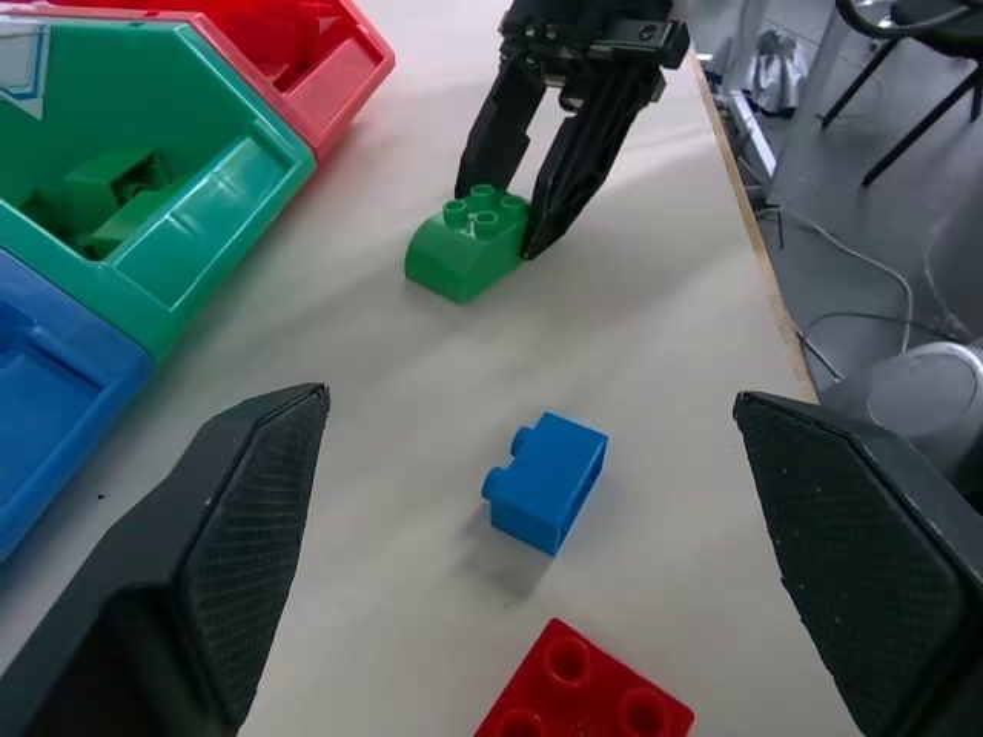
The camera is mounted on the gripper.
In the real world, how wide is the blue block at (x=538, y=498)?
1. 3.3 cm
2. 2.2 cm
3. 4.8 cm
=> 2.
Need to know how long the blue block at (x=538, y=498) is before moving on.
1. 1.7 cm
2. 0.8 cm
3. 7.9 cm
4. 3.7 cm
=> 4.
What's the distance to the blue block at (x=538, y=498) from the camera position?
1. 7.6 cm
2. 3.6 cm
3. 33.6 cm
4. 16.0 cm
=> 4.
